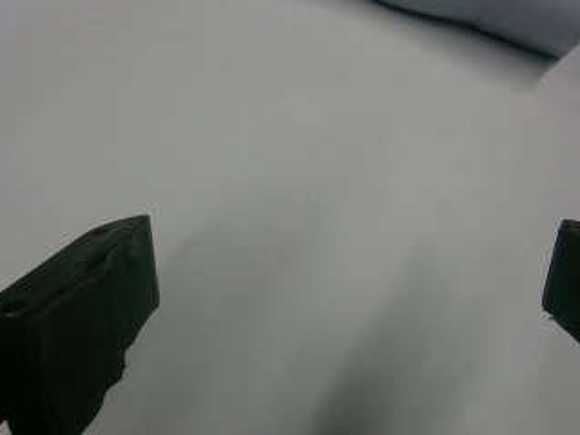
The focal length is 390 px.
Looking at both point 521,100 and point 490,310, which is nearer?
point 490,310

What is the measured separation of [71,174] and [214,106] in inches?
3.14

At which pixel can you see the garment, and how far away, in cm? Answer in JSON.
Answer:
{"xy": [510, 17], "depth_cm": 21.2}

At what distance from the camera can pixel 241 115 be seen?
21.5 cm

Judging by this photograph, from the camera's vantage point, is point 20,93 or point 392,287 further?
point 20,93

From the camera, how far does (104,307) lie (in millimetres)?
72

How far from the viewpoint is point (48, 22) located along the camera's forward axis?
0.259m

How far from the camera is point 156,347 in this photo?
0.156 meters

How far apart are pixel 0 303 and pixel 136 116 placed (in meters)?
0.175

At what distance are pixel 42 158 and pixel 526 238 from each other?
23.8 cm

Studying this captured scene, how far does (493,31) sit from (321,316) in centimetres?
19.9

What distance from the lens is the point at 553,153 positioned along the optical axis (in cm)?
19.5

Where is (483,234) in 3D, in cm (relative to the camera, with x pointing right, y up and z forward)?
(8.8, -0.8, 17.4)

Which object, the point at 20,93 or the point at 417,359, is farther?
the point at 20,93

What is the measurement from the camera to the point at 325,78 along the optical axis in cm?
22.6

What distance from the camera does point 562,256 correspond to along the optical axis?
80 mm

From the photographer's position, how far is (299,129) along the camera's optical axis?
208mm

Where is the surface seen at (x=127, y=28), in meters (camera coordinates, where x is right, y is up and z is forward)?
(-0.102, 0.120, 0.254)
